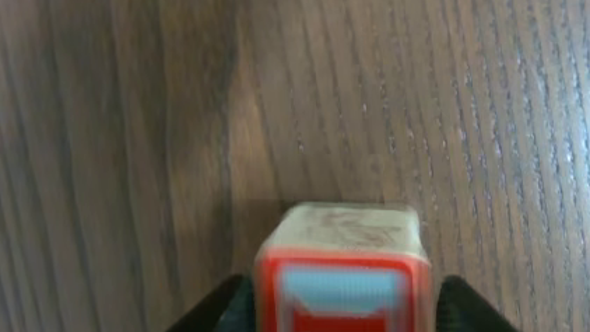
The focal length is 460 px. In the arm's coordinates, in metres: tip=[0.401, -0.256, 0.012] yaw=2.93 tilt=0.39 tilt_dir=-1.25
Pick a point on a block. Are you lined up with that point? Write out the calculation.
Block: at (343, 276)
Spot straight below the gripper: (337, 298)
Gap right in the image ≈ 0.004 m
Gap up in the image ≈ 0.012 m
Image right, in the arm's axes = (cos(yaw), sin(yaw)) = (cos(2.93), sin(2.93)) = (-0.978, 0.210)
Image up, in the arm's axes = (-sin(yaw), cos(yaw)) = (-0.210, -0.978)
Move = gap right * image right + gap up * image up = 0.004 * (-0.978, 0.210) + 0.012 * (-0.210, -0.978) = (-0.006, -0.011) m
New position = tip + move = (0.401, -0.256) + (-0.006, -0.011) = (0.395, -0.267) m
Length of the move = sqrt((-0.006)^2 + (-0.011)^2) = 0.013 m
Lined up (within 0.02 m)? 0.013 < 0.02, so yes
